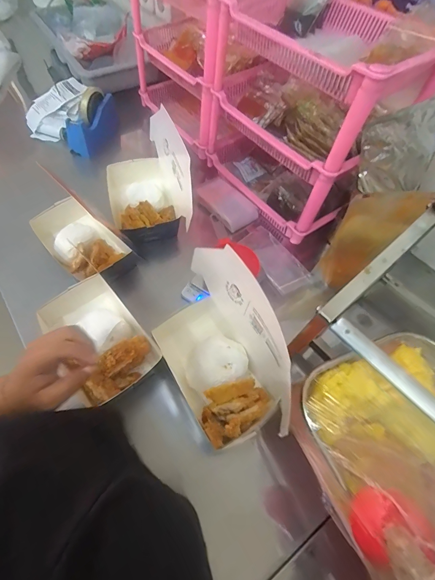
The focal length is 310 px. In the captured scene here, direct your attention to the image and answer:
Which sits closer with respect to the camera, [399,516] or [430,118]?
[399,516]

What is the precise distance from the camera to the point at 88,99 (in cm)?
70.3

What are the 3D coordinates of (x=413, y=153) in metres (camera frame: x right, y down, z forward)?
(0.284, -0.205, 0.493)

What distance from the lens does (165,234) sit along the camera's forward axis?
616mm

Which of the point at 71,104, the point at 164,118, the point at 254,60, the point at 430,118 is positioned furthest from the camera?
the point at 71,104

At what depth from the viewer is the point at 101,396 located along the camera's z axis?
42.8cm

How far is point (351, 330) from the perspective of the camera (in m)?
0.31

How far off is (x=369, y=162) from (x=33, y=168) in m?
1.27

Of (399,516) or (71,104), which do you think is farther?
(71,104)

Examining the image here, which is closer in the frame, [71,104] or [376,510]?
[376,510]

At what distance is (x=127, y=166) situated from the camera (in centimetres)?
64.5

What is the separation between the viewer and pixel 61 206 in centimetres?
57.3

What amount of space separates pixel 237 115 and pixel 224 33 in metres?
0.13

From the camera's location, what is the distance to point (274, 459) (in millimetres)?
532

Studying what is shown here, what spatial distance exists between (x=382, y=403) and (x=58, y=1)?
1474 millimetres

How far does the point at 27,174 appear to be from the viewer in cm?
123.2

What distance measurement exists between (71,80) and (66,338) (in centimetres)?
84.9

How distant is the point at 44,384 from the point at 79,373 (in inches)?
1.33

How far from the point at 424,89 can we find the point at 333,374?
17.30 inches

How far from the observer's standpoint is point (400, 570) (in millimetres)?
256

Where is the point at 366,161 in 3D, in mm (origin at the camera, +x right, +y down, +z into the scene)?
(213, -191, 481)

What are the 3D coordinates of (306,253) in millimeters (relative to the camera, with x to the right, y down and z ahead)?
(187, -82, 706)

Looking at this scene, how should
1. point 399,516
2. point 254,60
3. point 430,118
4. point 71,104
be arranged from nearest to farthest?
point 399,516 < point 430,118 < point 254,60 < point 71,104
